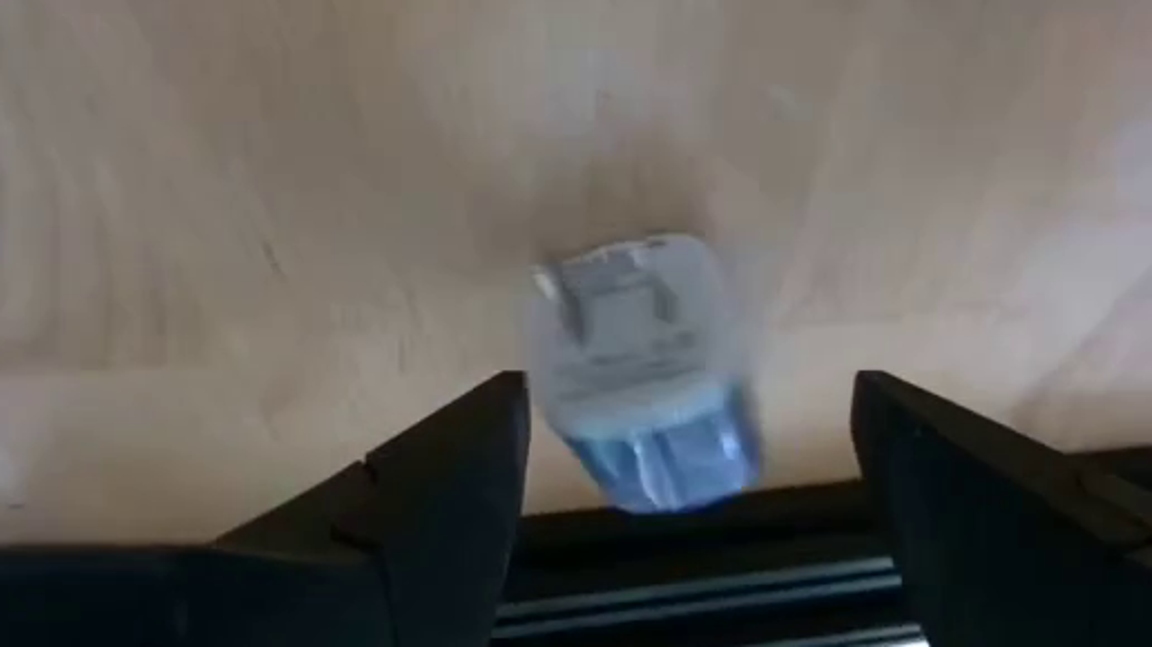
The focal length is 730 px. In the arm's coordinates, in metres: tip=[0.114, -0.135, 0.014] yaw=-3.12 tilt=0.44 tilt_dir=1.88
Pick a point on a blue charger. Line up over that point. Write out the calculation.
Blue charger: at (635, 367)
Going straight down, the gripper lands at: (675, 341)
Error right in the image ~ -0.007 m
Error up in the image ~ 0.000 m
Image right, in the arm's axes = (cos(yaw), sin(yaw)) = (cos(-3.12), sin(-3.12)) = (-1.000, -0.022)
Image up, in the arm's axes = (-sin(yaw), cos(yaw)) = (0.022, -1.000)
Move = error right * image right + error up * image up = -0.007 * (-1.000, -0.022) + 0.000 * (0.022, -1.000) = (0.007, 0.000) m
New position = tip + move = (0.114, -0.135) + (0.007, 0.000) = (0.121, -0.135) m
Length of the move = sqrt(0.007**2 + 0.000**2) = 0.007 m
Lined up already (within 0.02 m)? 0.007 < 0.02, so yes
